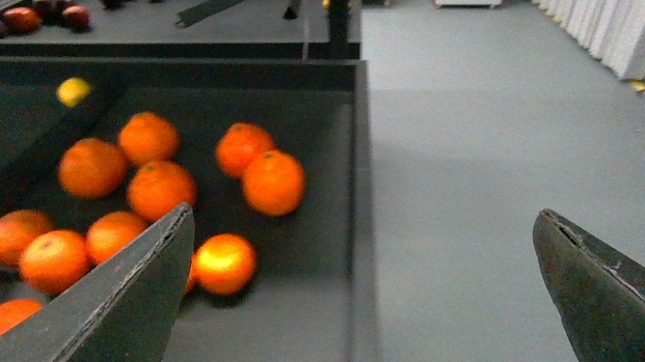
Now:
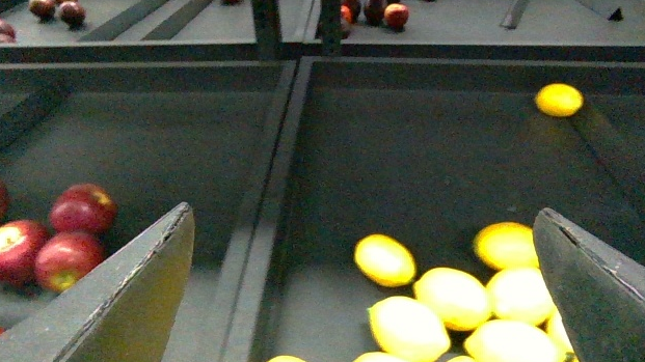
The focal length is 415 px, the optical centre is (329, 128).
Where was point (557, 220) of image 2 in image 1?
on the gripper
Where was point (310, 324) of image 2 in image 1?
[310, 323]
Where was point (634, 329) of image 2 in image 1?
on the gripper
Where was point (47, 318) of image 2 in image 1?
on the gripper
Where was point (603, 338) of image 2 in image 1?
on the gripper
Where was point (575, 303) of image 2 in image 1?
on the gripper
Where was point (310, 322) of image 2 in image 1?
[310, 321]
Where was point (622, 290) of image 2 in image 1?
on the gripper
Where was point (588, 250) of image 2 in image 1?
on the gripper
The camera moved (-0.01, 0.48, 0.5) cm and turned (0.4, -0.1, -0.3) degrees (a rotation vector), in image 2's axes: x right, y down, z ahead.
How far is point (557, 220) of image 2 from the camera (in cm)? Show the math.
Match in image 1: it moves with the camera, so can't triangulate
Estimated depth ≈ 9.2 cm
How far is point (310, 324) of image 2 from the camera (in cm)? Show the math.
Match in image 1: (310, 323)
Lens distortion: small
Without the rotation = (310, 323) rotated by (-0.4, 0.1, 0.3) degrees = (310, 326)
Disparity in y = 326 − 324 = 2 px, too small to triangulate
Estimated depth ≈ 48.5 cm
